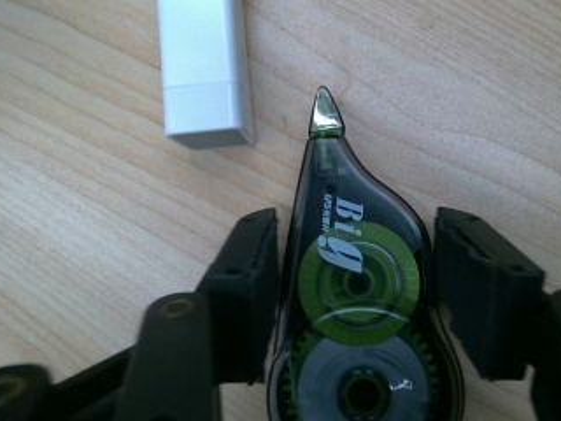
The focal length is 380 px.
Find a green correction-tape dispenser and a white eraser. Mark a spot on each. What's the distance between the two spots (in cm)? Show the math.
Green correction-tape dispenser: at (367, 363), depth ≈ 8.0 cm
White eraser: at (202, 23), depth ≈ 9.4 cm
Gap across the image ≈ 8.8 cm
Depth gap = 9.4 - 8.0 = 1.4 cm
Distance = √(gap across the image² + depth gap²) = √(8.8² + 1.4²) = 8.9 cm
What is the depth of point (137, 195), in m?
0.112
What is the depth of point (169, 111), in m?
0.093
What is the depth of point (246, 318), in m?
0.070
